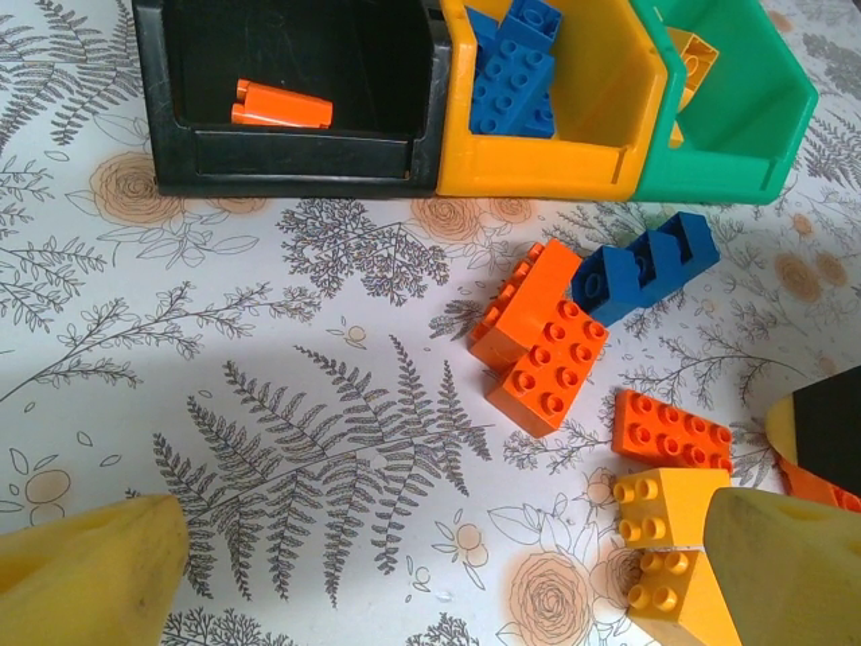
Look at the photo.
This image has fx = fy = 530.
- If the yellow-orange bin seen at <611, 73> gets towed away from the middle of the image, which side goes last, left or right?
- Left
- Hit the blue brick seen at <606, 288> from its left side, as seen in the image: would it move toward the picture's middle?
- No
